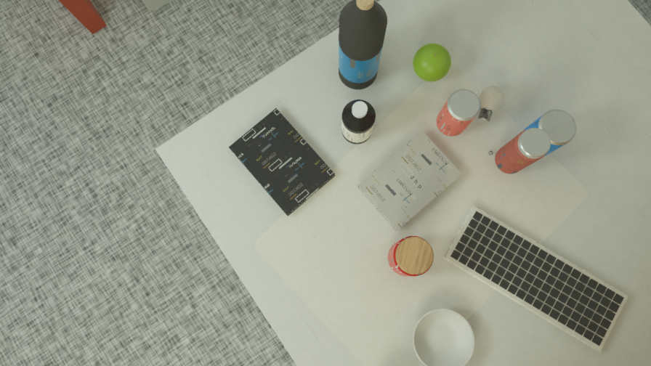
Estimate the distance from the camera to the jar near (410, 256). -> Approximately 940 mm.
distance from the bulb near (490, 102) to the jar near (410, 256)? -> Approximately 391 mm.
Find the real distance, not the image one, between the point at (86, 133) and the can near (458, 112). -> Approximately 1408 mm.
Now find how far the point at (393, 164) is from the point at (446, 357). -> Approximately 409 mm.
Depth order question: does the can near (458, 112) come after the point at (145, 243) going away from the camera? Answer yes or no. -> No.
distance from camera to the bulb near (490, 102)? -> Approximately 1085 mm.
